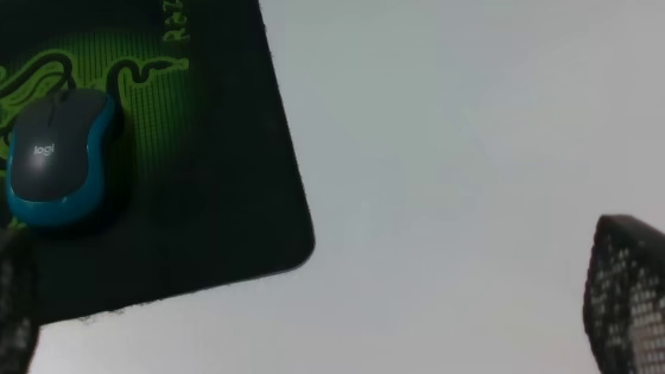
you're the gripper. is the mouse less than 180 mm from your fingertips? no
